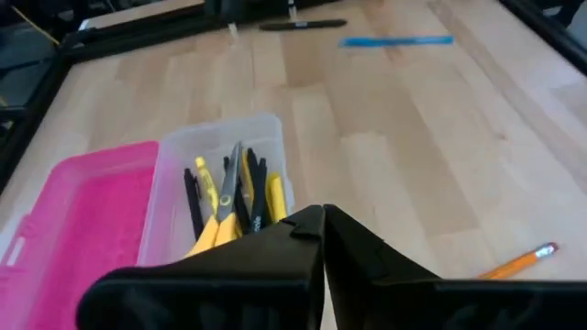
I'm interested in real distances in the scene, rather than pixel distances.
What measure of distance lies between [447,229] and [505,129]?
0.441 ft

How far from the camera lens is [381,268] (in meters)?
0.063

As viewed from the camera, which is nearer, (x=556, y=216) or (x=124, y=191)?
(x=556, y=216)

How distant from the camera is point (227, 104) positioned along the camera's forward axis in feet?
1.315

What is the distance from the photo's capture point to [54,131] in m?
0.431

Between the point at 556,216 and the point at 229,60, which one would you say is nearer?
the point at 556,216

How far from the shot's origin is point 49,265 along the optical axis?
29.7cm

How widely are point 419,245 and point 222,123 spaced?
23.3 cm

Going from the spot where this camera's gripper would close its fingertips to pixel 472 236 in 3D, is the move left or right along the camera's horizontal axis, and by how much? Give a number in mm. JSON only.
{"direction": "right", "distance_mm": 137}

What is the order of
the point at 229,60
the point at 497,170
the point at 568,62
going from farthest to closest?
1. the point at 229,60
2. the point at 568,62
3. the point at 497,170

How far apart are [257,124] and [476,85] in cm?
25.7

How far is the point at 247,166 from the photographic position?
0.321 meters

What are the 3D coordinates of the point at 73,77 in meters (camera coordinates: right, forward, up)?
(-0.386, 0.510, 0.157)

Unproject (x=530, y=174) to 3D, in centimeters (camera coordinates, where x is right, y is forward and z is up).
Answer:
(21.4, 26.9, -0.6)

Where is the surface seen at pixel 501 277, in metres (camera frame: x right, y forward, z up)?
(0.155, 0.223, -0.083)

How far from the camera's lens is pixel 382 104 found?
0.350 metres

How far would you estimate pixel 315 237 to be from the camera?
74 mm

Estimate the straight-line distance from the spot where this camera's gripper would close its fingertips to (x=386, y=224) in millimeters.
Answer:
175

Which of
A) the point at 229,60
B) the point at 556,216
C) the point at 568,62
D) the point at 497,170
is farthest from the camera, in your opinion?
the point at 229,60

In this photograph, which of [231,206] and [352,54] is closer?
[231,206]

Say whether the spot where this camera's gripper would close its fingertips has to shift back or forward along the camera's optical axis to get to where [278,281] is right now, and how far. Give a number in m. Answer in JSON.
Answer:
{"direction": "back", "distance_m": 0.074}

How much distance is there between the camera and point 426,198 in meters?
0.273

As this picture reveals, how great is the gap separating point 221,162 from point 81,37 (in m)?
0.449

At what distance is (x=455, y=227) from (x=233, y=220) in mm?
194

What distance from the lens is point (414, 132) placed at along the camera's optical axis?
0.319 metres

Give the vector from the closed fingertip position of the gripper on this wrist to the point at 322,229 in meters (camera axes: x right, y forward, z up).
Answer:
(-0.003, -0.028, 0.002)

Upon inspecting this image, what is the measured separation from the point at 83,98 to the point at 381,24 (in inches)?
18.89
